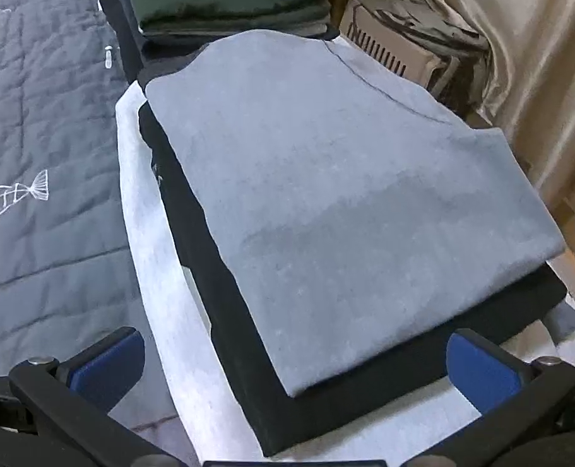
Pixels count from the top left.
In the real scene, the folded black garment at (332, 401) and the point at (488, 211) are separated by 7 inches, point to point.
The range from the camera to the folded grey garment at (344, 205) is 12 inches.
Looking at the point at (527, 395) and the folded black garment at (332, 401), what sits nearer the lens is the point at (527, 395).
